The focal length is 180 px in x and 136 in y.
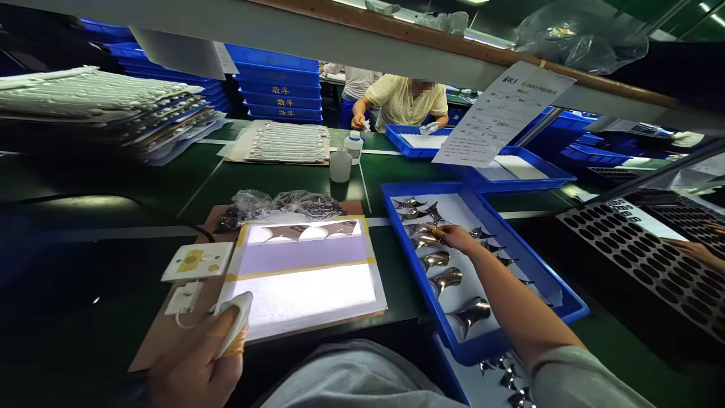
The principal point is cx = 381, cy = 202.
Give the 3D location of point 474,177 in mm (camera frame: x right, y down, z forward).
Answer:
(356, -128, 695)

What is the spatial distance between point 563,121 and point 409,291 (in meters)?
1.342

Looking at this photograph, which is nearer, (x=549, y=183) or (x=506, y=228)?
(x=506, y=228)

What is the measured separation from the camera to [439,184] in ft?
2.281

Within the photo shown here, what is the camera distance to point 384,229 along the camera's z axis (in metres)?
0.591

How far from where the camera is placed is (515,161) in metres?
0.937

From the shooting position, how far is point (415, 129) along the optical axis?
1.174 m

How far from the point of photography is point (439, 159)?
378mm

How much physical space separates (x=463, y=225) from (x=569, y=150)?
4.014 feet

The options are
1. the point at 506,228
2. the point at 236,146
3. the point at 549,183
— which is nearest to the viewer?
the point at 506,228

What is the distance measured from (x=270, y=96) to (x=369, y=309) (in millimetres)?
1228

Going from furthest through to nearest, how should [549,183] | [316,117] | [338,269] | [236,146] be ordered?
1. [316,117]
2. [549,183]
3. [236,146]
4. [338,269]

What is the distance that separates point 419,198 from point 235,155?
72.8 centimetres

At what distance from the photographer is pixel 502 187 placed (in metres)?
0.749

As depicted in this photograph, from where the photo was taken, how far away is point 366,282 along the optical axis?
0.397m

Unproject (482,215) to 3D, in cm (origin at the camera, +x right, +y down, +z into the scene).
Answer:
(35.6, 6.3, 64.6)

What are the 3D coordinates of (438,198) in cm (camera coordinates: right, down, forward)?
(20.8, -1.8, 67.4)

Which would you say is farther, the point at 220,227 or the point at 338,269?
the point at 220,227

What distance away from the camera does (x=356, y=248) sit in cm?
44.7

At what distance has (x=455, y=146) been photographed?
14.11 inches

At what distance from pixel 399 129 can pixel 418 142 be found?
154 mm

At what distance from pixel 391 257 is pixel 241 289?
350 mm

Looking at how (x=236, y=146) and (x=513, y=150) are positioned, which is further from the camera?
(x=513, y=150)
